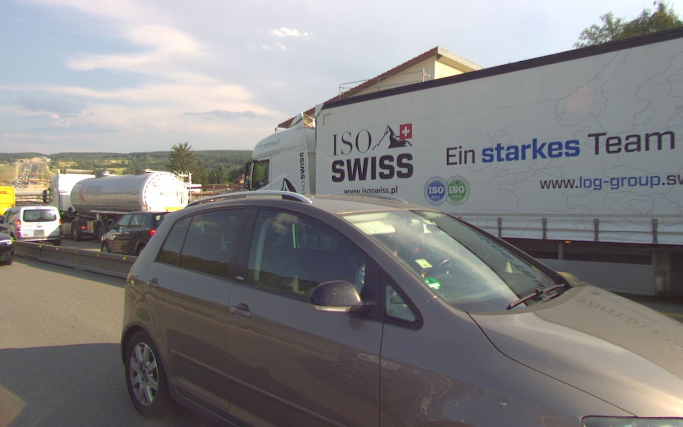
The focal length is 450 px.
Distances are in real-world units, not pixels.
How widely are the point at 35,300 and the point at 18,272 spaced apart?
481 cm

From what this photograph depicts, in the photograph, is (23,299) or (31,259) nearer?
(23,299)

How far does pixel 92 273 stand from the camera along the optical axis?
438 inches

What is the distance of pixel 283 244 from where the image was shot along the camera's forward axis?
348 centimetres

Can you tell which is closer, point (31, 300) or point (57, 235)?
point (31, 300)

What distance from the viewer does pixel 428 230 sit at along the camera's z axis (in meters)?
3.31

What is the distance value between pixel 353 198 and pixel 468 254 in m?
1.03

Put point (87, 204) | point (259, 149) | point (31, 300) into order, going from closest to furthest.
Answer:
point (31, 300), point (259, 149), point (87, 204)

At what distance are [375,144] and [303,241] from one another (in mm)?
7087

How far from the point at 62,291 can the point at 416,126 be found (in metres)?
7.56

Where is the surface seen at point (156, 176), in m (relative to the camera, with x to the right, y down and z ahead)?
(-7.84, -1.51, 19.15)

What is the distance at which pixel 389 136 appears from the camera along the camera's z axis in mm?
9828

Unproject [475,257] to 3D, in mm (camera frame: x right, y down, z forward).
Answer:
(937, 299, 3130)

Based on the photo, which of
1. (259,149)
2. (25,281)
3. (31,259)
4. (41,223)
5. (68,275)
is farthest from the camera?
(41,223)

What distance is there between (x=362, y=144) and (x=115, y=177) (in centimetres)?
1654

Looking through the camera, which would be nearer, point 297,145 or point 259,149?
point 297,145

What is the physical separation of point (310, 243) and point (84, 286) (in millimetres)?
7853

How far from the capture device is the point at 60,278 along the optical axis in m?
10.5

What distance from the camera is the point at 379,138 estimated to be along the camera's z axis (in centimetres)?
997

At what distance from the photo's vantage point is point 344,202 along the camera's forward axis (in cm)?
325

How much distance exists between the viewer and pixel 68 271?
11.7 m

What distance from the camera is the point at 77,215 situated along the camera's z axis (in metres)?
24.5

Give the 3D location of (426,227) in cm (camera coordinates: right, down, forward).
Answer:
(63, 10, 329)
